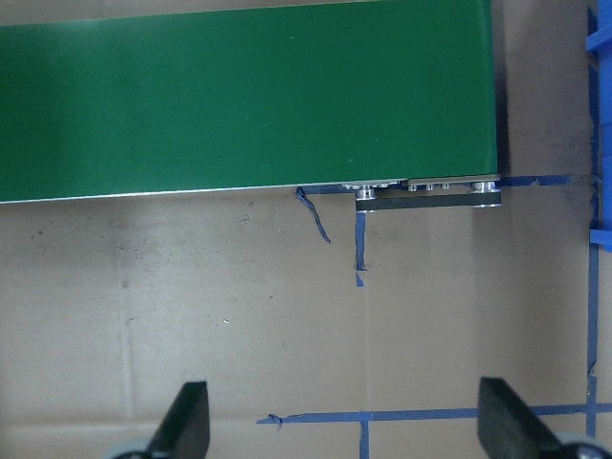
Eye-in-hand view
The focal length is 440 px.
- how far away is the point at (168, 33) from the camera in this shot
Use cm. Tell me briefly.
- The estimated depth of the point at (168, 33) from the camera is 37.9 cm.
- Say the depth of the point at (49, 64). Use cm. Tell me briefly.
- Seen from the camera, the point at (49, 64) lies at a depth of 38.4 cm.
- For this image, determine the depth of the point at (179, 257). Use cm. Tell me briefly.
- From where the picture was taken, the point at (179, 257) is about 46.2 cm away.
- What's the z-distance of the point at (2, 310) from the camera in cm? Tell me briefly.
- The distance between the lens and the point at (2, 310) is 46.8 cm.
